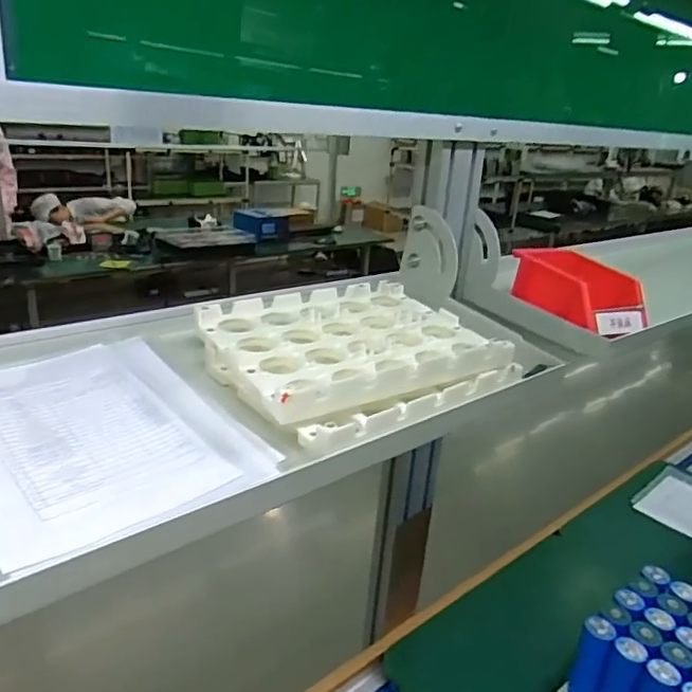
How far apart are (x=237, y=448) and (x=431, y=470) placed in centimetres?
52.1

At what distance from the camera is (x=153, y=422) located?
0.444 m

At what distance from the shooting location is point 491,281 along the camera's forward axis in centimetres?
77.4

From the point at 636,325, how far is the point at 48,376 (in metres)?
0.642

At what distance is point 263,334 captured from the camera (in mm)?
541

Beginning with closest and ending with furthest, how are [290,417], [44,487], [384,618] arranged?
[44,487] < [290,417] < [384,618]

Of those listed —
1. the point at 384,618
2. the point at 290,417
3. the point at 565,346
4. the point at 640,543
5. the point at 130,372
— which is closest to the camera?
the point at 290,417

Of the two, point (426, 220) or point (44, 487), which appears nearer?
point (44, 487)

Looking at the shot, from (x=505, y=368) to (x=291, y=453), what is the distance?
0.722ft

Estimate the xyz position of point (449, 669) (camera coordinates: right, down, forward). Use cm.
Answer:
(16.0, 50.3, 93.8)

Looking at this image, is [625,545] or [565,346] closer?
[565,346]

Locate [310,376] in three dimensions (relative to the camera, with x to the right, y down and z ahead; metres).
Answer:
(-0.028, 0.024, 0.475)

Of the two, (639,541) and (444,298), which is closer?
(444,298)

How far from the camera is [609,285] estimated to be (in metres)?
0.731

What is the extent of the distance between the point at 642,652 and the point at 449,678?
0.290 m

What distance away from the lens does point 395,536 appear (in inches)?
35.71

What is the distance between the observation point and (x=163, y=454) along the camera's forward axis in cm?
41.6

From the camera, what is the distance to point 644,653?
78.8 cm

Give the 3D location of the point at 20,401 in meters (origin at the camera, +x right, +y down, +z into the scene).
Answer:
(-0.241, 0.041, 0.447)

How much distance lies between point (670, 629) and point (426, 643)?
356 mm

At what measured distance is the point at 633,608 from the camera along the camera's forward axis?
2.863ft

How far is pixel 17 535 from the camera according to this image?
0.336 m

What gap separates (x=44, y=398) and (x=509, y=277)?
0.581m
